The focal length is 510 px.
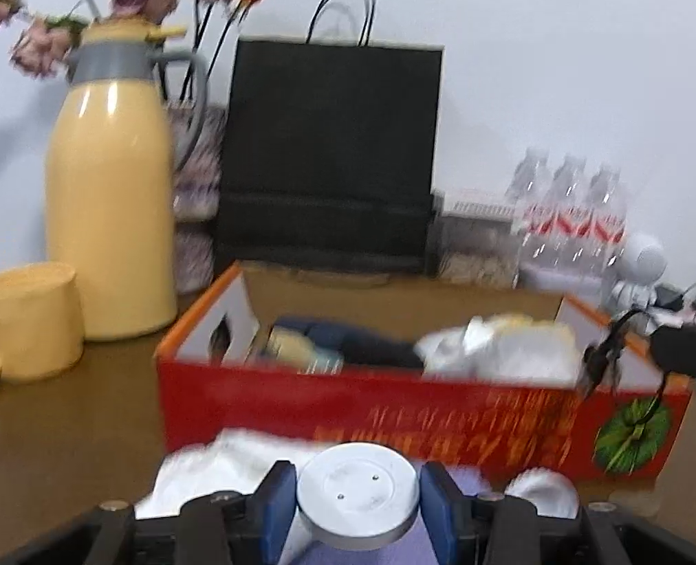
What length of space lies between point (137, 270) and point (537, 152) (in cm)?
54.7

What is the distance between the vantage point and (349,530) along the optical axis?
0.124 meters

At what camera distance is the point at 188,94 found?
569mm

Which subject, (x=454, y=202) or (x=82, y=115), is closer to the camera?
(x=82, y=115)

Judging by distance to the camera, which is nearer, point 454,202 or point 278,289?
point 278,289

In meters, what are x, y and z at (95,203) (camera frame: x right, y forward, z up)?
(-0.235, 0.434, 0.080)

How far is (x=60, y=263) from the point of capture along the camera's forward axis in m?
0.441

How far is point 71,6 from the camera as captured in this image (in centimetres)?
62.9

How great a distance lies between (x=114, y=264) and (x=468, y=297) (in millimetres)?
342

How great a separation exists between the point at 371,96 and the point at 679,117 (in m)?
0.536

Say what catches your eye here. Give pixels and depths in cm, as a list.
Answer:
- red cardboard box (427, 414): 26.8 cm
- white round disc (358, 500): 13.3 cm

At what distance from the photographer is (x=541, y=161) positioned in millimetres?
683

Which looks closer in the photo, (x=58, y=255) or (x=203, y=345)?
(x=203, y=345)

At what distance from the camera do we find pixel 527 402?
0.874ft

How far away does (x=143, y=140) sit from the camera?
17.70 inches

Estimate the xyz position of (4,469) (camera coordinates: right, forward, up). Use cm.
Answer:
(-21.7, 25.1, -10.8)

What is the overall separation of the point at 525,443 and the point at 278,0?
2.156 feet

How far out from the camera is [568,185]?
70.4 cm
